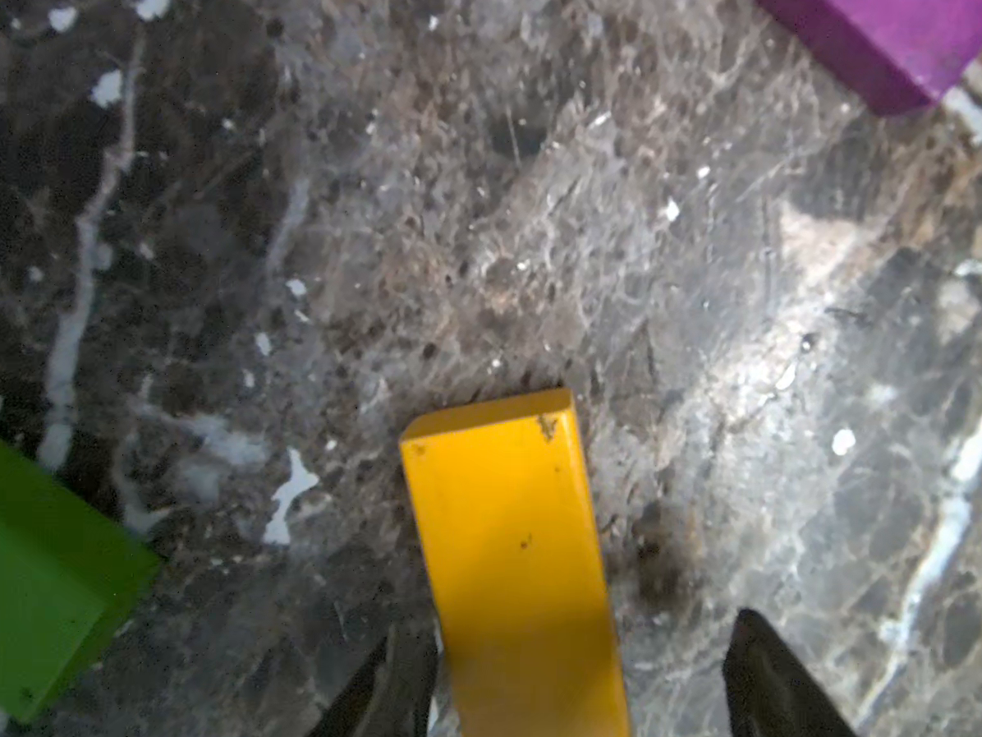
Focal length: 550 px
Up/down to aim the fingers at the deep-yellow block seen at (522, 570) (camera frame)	up
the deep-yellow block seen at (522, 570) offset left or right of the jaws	left 8 mm
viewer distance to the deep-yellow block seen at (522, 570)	93 mm
